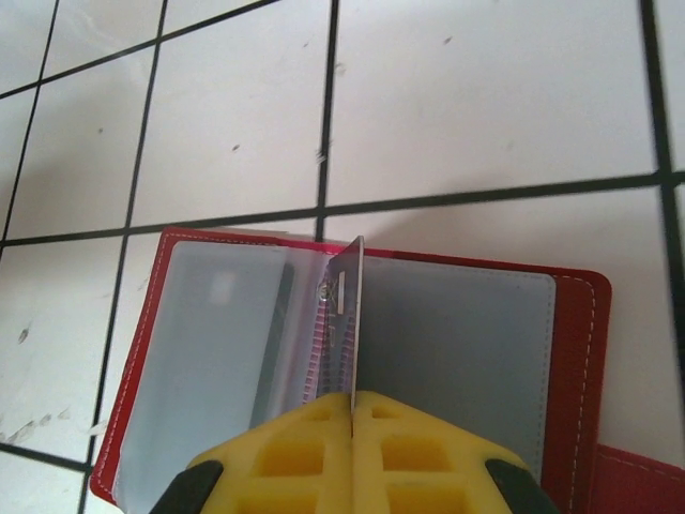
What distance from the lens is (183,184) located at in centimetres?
18.1

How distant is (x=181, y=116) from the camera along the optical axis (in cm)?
19.1

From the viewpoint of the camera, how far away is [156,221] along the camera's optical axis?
184 millimetres

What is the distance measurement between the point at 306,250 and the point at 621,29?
11.4 cm

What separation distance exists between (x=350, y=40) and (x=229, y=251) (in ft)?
0.302

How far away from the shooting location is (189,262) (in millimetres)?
165

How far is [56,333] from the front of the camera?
7.75 inches

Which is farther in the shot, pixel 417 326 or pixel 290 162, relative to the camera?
pixel 290 162

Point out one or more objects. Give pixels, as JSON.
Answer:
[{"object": "credit card", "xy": [350, 322]}]

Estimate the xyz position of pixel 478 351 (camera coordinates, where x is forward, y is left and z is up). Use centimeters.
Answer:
(11.3, -3.7, -2.4)

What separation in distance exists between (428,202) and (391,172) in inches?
0.68

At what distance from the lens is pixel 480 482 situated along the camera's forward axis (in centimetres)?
5.7

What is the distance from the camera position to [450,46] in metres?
0.141

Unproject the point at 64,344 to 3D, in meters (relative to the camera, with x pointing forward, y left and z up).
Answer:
(0.193, 0.128, -0.038)

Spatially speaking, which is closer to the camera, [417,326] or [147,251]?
[417,326]

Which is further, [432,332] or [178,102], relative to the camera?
[178,102]

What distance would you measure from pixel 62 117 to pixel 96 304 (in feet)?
0.390

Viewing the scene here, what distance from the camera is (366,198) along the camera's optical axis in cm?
14.2
